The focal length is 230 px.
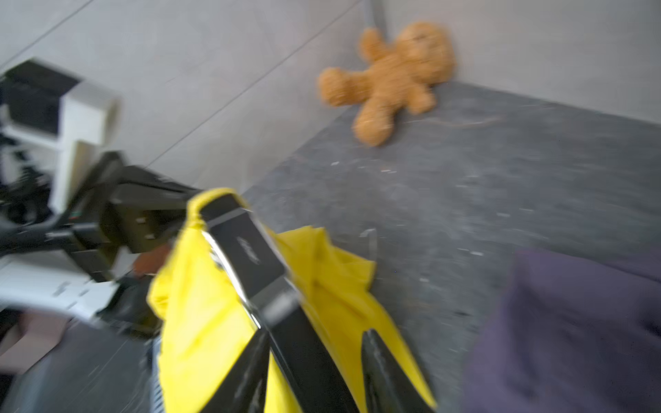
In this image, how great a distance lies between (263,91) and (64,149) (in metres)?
0.516

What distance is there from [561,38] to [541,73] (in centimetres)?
5.5

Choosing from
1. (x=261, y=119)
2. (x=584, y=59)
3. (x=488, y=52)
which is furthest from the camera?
(x=261, y=119)

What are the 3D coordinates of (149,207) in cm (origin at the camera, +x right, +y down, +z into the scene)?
(-14.2, 0.0, 19.6)

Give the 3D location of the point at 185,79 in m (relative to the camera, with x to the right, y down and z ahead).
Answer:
(-0.302, -0.269, 0.523)

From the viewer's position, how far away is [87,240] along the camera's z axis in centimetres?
18.0

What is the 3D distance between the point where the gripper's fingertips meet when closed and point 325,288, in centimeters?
22.7

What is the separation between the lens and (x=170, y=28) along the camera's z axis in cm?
47.2

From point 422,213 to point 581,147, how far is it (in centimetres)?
23.6

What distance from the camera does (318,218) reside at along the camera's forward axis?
19.06 inches

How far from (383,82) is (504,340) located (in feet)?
1.564

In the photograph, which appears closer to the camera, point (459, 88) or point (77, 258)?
point (77, 258)

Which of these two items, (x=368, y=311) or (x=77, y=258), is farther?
(x=368, y=311)

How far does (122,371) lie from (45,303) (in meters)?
0.252

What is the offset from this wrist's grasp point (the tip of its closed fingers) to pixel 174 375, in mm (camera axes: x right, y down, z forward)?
(-96, 53, 57)

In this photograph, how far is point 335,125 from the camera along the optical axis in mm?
657

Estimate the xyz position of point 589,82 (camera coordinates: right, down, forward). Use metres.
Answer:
(0.427, -0.183, 0.365)

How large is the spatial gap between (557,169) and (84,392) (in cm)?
94.9

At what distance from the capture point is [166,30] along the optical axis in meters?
0.471

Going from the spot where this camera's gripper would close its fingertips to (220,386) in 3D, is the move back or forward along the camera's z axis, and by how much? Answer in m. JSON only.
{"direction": "back", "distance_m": 0.033}

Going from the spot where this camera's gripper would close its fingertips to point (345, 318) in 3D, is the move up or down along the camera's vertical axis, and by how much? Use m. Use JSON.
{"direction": "down", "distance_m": 0.081}

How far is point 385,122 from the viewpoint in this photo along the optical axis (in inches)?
18.17

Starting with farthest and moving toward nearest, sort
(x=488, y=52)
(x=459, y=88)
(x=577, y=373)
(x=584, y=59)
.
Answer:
1. (x=459, y=88)
2. (x=488, y=52)
3. (x=584, y=59)
4. (x=577, y=373)

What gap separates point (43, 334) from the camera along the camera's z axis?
23.62 inches

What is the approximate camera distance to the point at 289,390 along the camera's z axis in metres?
0.090

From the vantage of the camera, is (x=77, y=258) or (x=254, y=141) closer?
(x=77, y=258)

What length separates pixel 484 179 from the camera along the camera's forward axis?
1.232 feet
